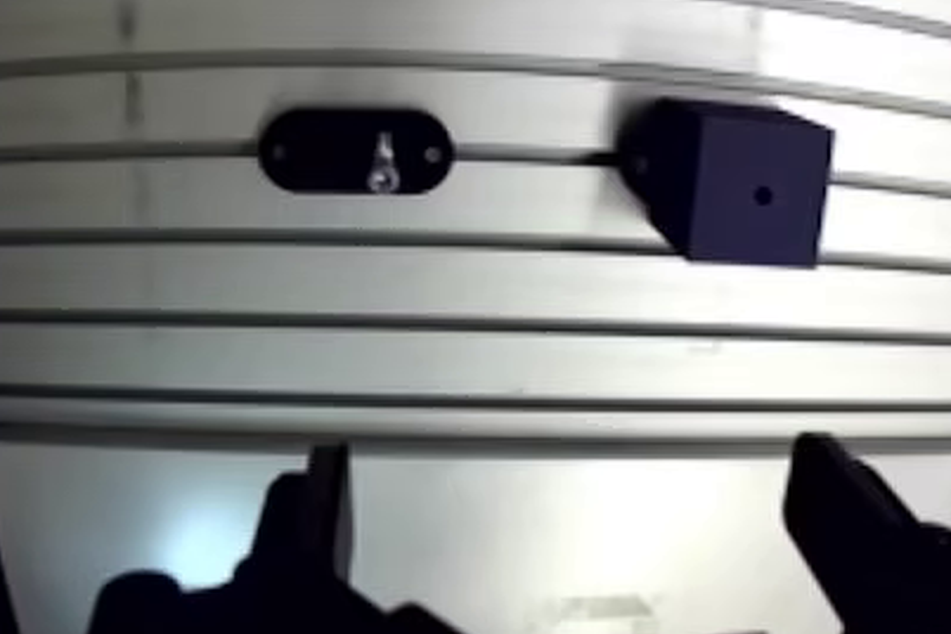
Operator: 0.078 meters wide hole, the holder pass or not
Reply YES or NO.
Robot: YES
Operator: Please estimate the real-world length of the holder, taking its longest visible dimension.
Robot: 0.107 meters
Operator: What distance separates the holder from the camera?
Robot: 0.471 meters
Operator: how far away is the block from the camera in this shot
Robot: 0.425 meters
